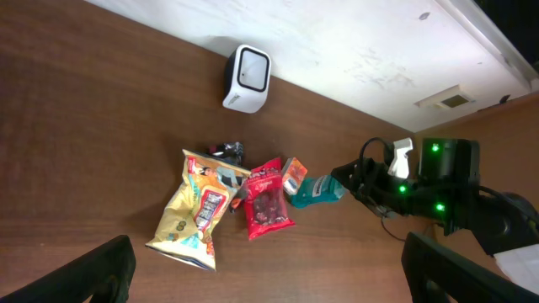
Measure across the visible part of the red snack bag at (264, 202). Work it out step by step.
Real size ≈ 13.0 cm
Edges: (257, 167), (271, 231)
Size in the image = √((271 - 257)² + (231 - 167)²) = 66 px
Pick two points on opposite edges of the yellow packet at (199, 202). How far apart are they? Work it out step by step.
Real size ≈ 17.3 cm
Edges: (179, 260), (216, 159)
Size in the image = √((216 - 179)² + (260 - 159)²) = 108 px
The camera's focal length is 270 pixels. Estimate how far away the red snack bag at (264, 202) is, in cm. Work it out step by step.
Distance from the camera = focal length · real size / size in the image = 270 · 13.0 / 66 = 53.2 cm
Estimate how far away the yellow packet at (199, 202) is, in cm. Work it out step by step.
Distance from the camera = focal length · real size / size in the image = 270 · 17.3 / 108 = 43.2 cm
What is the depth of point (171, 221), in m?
0.44
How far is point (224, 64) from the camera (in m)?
0.64
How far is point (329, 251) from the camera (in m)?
0.67
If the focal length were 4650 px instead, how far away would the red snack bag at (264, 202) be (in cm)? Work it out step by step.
Distance from the camera = focal length · real size / size in the image = 4650 · 13.0 / 66 = 915.9 cm
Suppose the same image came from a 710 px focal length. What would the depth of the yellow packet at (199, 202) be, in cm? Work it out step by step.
Distance from the camera = focal length · real size / size in the image = 710 · 17.3 / 108 = 113.7 cm
